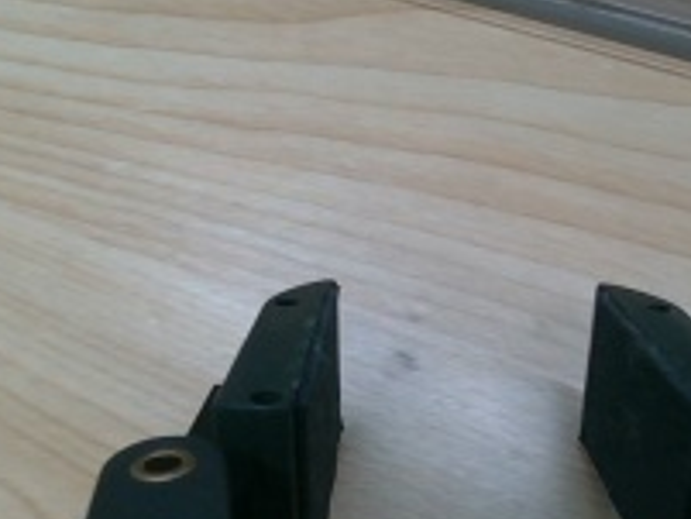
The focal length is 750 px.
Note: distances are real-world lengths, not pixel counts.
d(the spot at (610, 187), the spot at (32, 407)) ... 105 millimeters
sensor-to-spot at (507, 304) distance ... 123 millimeters
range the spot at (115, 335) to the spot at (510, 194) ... 73 millimeters
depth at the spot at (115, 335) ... 127 millimeters
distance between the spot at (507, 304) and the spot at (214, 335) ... 49 millimeters
